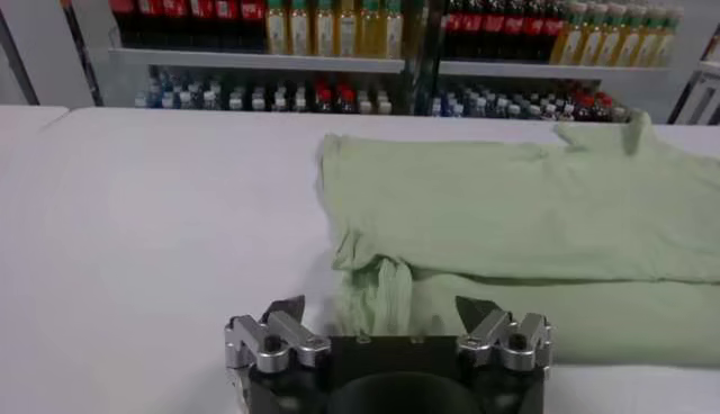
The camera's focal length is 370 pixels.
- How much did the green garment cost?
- Can't tell from the photo.
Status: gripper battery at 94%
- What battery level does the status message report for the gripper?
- The gripper battery is reported at 94%.
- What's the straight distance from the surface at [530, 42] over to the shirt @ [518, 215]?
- Roughly 1.144 meters
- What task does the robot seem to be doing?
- It seems to be folding or handling a piece of clothing on a white table.
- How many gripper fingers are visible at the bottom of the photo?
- Two gripper fingers.
